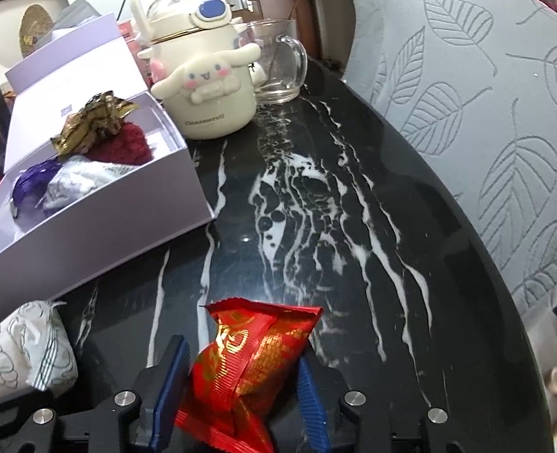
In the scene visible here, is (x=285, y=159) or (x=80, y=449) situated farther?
(x=285, y=159)

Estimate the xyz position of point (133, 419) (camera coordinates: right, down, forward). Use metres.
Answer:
(-0.040, 0.054, 0.060)

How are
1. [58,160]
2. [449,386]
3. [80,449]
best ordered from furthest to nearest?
[58,160], [449,386], [80,449]

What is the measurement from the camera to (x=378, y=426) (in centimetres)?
5.9

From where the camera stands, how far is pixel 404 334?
0.406 feet

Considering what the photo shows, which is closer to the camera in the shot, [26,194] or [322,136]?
[26,194]

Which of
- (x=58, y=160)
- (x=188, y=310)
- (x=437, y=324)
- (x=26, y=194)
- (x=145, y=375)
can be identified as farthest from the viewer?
(x=58, y=160)

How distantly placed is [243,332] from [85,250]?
12.9 cm

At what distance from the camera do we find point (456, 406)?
0.094 metres

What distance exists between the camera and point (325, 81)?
0.400 meters

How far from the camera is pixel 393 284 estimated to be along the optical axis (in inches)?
5.69

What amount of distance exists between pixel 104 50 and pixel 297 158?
0.399m

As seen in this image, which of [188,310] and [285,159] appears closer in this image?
[188,310]

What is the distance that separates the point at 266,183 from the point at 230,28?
0.154 metres

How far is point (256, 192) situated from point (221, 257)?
0.208 feet

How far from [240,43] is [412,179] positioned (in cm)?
18.9

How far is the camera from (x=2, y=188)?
224mm

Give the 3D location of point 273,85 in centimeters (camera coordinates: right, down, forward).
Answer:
(-0.1, -17.0, 31.6)

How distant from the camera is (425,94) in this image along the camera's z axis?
1.026 ft

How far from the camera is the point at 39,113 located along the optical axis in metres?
0.286

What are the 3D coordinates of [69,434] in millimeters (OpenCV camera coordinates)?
(-58, 57, 48)

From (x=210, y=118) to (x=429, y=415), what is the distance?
271mm

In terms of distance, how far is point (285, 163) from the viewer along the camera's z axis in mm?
236
